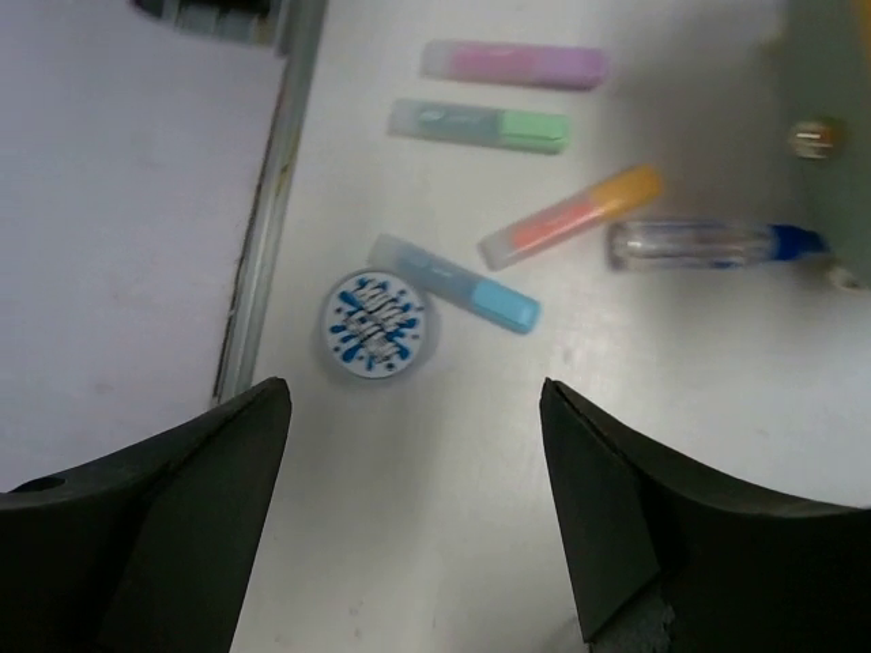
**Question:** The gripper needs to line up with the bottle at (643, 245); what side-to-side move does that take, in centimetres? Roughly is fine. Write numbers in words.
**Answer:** Right by thirteen centimetres

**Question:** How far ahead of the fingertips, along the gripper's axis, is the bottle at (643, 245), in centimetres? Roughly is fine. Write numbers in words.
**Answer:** Seventeen centimetres

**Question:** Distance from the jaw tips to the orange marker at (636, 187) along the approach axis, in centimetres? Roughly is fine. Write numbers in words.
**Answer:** Twenty centimetres

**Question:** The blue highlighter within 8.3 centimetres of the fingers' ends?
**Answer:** No

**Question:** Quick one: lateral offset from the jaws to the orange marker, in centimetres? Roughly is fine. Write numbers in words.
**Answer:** Right by thirteen centimetres

